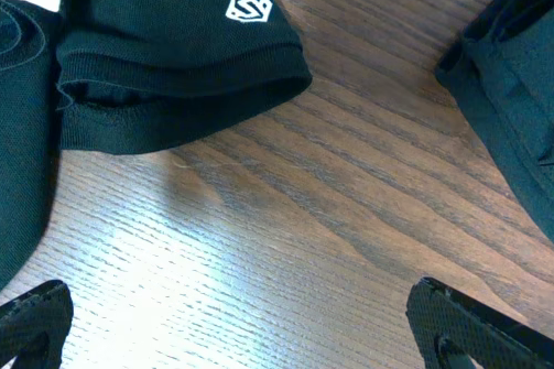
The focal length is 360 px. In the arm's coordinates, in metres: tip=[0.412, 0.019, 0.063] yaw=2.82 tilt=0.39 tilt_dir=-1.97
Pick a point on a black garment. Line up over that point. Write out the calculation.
Black garment: at (514, 72)
Going straight down, the gripper lands at: (235, 233)
Error right in the image ≈ 0.108 m
Error up in the image ≈ 0.070 m
Image right, in the arm's axes = (cos(yaw), sin(yaw)) = (cos(2.82), sin(2.82)) = (-0.949, 0.316)
Image up, in the arm's axes = (-sin(yaw), cos(yaw)) = (-0.316, -0.949)
Move = error right · image right + error up · image up = 0.108 · (-0.949, 0.316) + 0.070 · (-0.316, -0.949) = (-0.125, -0.032) m
Goal = tip + move = (0.412, 0.019) + (-0.125, -0.032) = (0.287, -0.013) m
Length of the move = √((-0.125)² + (-0.032)²) = 0.129 m
Already lined up (within 0.02 m)? 0.129 ≥ 0.02, so no
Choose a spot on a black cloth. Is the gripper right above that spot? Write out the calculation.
Black cloth: at (120, 76)
Going straight down, the gripper lands at: (235, 233)
Error right in the image ≈ -0.047 m
Error up in the image ≈ 0.068 m
Image right, in the arm's axes = (cos(yaw), sin(yaw)) = (cos(2.82), sin(2.82)) = (-0.949, 0.316)
Image up, in the arm's axes = (-sin(yaw), cos(yaw)) = (-0.316, -0.949)
Move = error right · image right + error up · image up = -0.047 · (-0.949, 0.316) + 0.068 · (-0.316, -0.949) = (0.023, -0.079) m
Goal = tip + move = (0.412, 0.019) + (0.023, -0.079) = (0.435, -0.060) m
Length of the move = √(0.023² + (-0.079)²) = 0.082 m
Lined up (within 0.02 m)? 0.082 ≥ 0.02, so no
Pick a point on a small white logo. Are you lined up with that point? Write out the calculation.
Small white logo: at (250, 6)
Going straight down, the gripper lands at: (235, 233)
Error right in the image ≈ 0.005 m
Error up in the image ≈ 0.098 m
Image right, in the arm's axes = (cos(yaw), sin(yaw)) = (cos(2.82), sin(2.82)) = (-0.949, 0.316)
Image up, in the arm's axes = (-sin(yaw), cos(yaw)) = (-0.316, -0.949)
Move = error right · image right + error up · image up = 0.005 · (-0.949, 0.316) + 0.098 · (-0.316, -0.949) = (-0.036, -0.091) m
Goal = tip + move = (0.412, 0.019) + (-0.036, -0.091) = (0.376, -0.072) m
Length of the move = √((-0.036)² + (-0.091)²) = 0.098 m
Lined up (within 0.02 m)? 0.098 ≥ 0.02, so no
